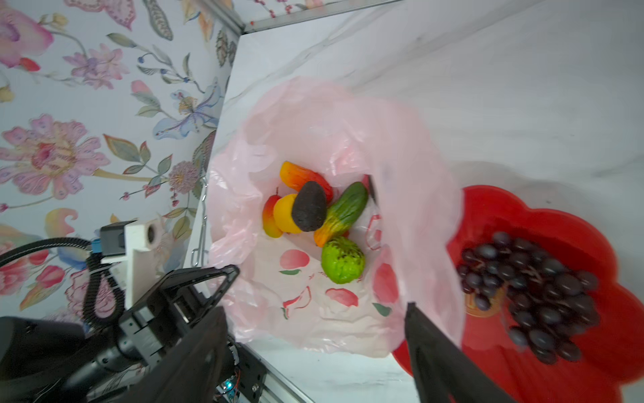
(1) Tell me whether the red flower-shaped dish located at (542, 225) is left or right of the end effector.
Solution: Right.
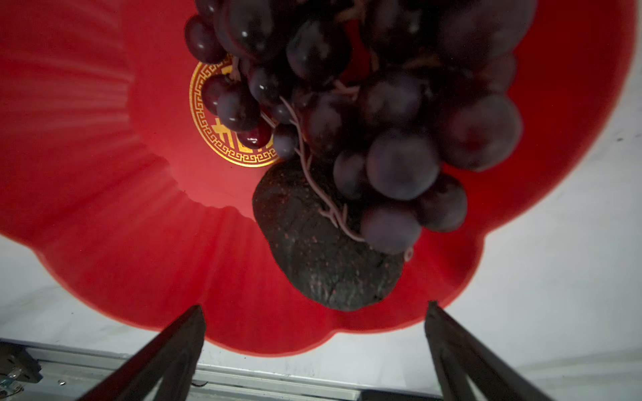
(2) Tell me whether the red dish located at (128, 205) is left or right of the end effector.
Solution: Left.
